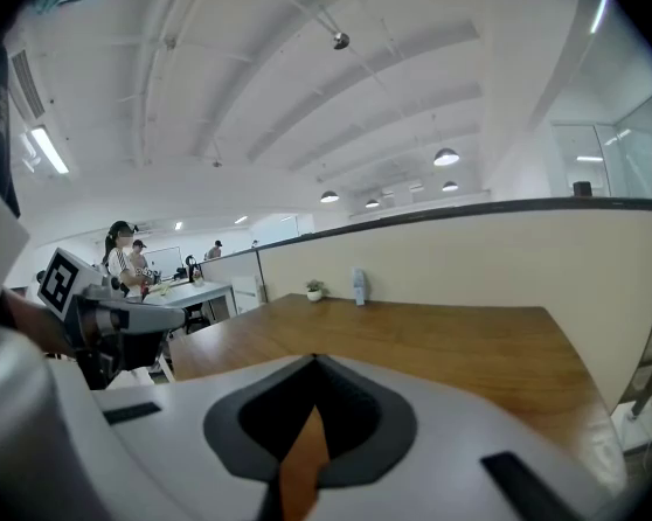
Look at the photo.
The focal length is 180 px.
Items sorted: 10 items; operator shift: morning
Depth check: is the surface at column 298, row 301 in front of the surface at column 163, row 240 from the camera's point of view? Yep.
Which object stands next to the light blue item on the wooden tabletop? A small potted plant stands next to the light blue item.
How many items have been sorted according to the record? According to the record, 10 items have been sorted.
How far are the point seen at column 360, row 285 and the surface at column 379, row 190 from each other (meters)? 6.04
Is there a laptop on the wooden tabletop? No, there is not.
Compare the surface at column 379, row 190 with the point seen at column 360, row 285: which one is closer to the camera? point seen at column 360, row 285
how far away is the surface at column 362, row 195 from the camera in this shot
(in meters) 6.00
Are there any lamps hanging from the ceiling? Yes, there are.
